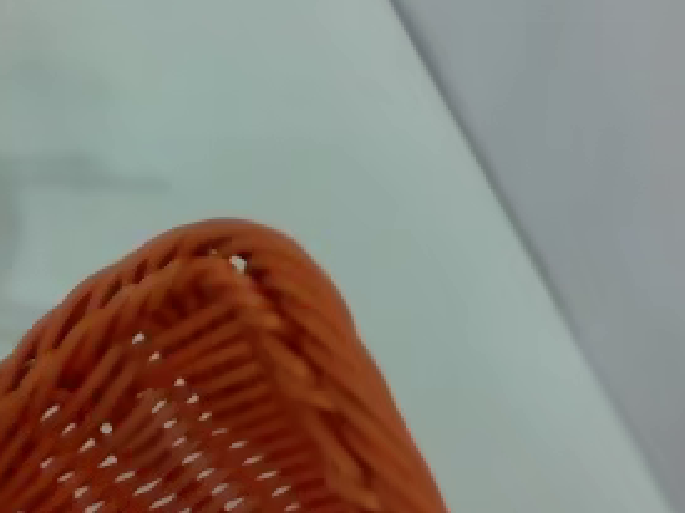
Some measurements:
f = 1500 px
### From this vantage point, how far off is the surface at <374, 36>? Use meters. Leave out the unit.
0.642

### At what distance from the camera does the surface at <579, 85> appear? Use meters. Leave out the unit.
0.496

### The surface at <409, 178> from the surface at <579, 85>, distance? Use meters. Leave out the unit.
0.098

